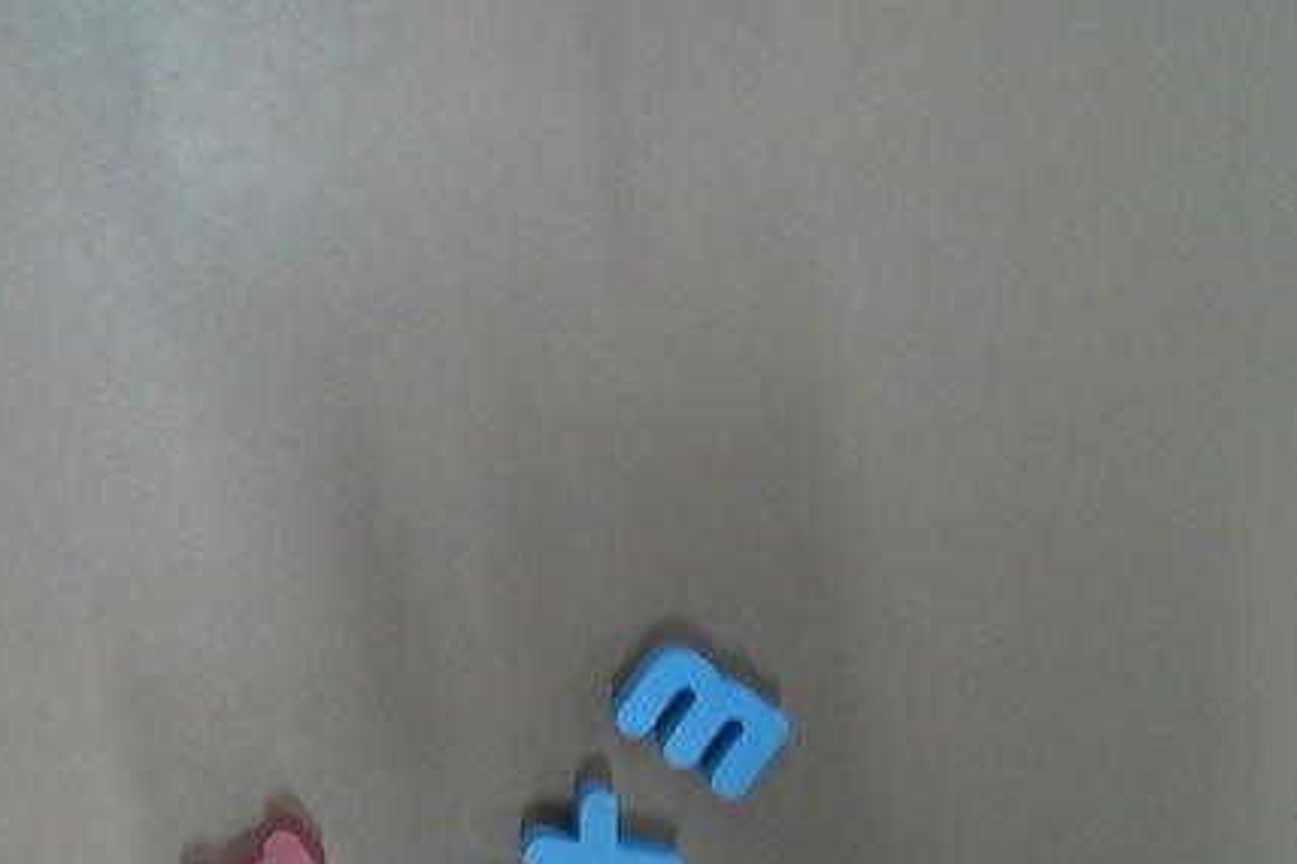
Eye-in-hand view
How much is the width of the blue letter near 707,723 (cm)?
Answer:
2.3cm or so.
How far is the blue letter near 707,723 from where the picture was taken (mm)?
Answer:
It's roughly 269mm from the lens.
